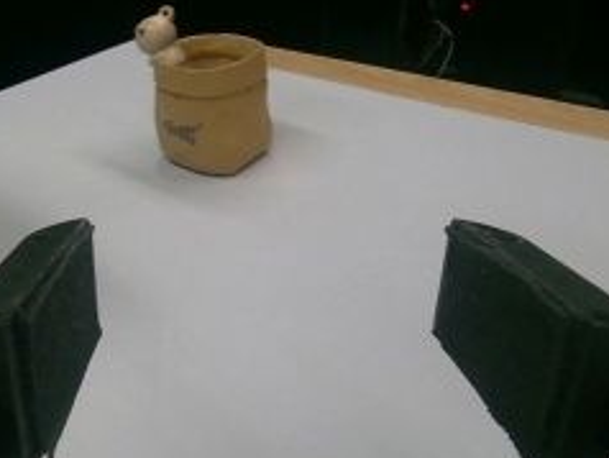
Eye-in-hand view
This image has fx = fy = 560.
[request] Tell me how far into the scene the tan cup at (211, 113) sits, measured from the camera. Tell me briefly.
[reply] Looks like 0.358 meters.
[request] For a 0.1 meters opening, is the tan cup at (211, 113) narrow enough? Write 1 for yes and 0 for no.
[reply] 1
